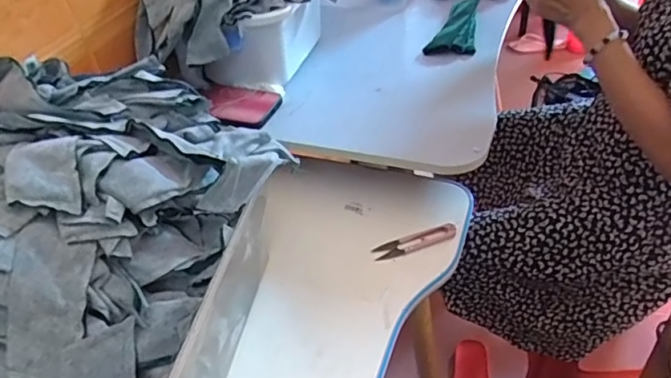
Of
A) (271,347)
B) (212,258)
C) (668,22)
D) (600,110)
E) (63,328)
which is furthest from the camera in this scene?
(600,110)

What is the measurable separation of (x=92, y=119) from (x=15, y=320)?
0.188 m

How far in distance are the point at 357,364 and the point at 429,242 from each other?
181 millimetres

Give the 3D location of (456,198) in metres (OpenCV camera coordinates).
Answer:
(0.159, 0.013, 0.708)

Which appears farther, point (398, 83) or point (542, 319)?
point (542, 319)

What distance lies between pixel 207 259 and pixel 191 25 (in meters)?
0.358

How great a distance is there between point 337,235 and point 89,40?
1.327 feet

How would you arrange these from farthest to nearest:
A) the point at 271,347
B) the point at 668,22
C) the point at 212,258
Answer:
the point at 668,22, the point at 271,347, the point at 212,258

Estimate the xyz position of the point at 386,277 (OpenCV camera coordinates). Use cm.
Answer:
(5.8, 10.0, 62.3)

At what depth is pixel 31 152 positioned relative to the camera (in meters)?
0.466

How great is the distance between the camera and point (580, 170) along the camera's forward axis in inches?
35.92

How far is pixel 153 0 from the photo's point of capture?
2.413 ft

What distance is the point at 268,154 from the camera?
1.770ft

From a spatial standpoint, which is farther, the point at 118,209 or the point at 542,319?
the point at 542,319

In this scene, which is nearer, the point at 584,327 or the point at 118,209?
the point at 118,209

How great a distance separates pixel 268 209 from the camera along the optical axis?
2.196 ft

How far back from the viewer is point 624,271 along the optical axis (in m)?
0.861

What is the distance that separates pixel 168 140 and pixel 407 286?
0.295 metres

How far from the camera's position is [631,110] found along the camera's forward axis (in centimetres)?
66.8

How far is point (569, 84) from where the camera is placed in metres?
1.636

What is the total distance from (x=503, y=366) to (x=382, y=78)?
835mm

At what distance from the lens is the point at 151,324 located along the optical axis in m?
0.449

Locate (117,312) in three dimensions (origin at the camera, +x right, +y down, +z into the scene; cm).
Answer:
(-17.1, 9.7, 45.0)
